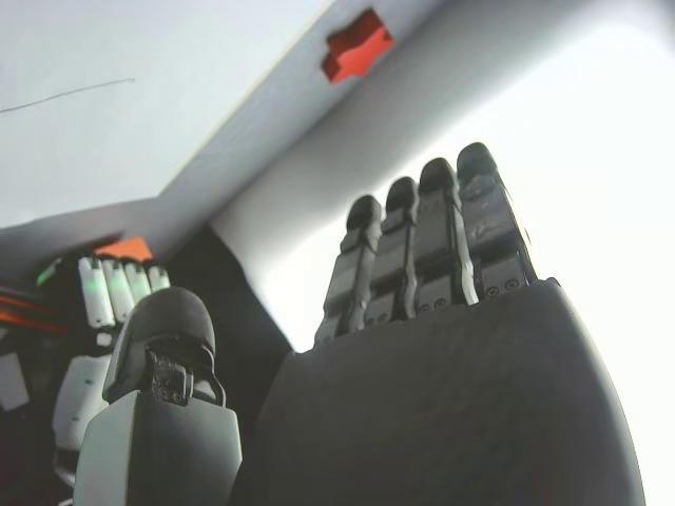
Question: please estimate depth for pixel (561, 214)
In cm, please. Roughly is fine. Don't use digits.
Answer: thirty-four centimetres

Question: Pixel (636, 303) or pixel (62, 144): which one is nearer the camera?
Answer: pixel (62, 144)

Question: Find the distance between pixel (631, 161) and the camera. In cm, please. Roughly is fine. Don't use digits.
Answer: thirty-one centimetres

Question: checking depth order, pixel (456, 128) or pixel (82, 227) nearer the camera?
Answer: pixel (82, 227)

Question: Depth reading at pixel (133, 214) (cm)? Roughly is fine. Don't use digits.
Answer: thirty-one centimetres

